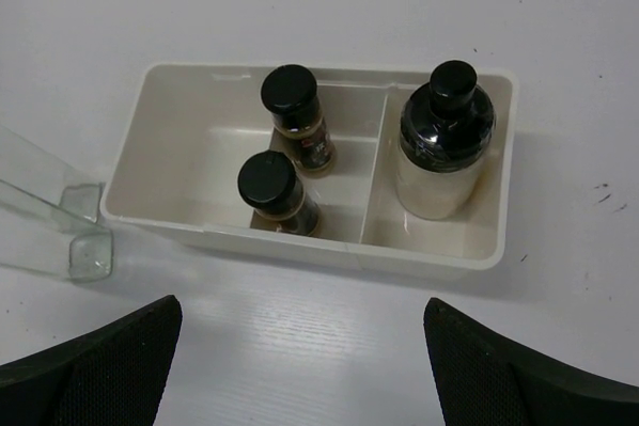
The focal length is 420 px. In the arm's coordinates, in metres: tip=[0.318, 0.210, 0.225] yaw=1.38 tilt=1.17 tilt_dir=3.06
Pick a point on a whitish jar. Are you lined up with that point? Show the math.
Whitish jar: pixel (446, 128)
Going straight down, the gripper lands at: (372, 347)
Error right in the picture ≈ 0.063 m
Error up in the picture ≈ 0.119 m
Picture right, in the arm's axes = (cos(yaw), sin(yaw)) = (cos(1.38), sin(1.38)) = (0.190, 0.982)
Picture up, in the arm's axes = (-sin(yaw), cos(yaw)) = (-0.982, 0.190)
Move = error right * picture right + error up * picture up = 0.063 * (0.190, 0.982) + 0.119 * (-0.982, 0.190) = (-0.105, 0.084) m
New position = tip + move = (0.318, 0.210) + (-0.105, 0.084) = (0.213, 0.294) m
Distance to move = sqrt((-0.105)^2 + 0.084^2) = 0.134 m
Lined up (within 0.02 m)? 0.134 >= 0.02, so no
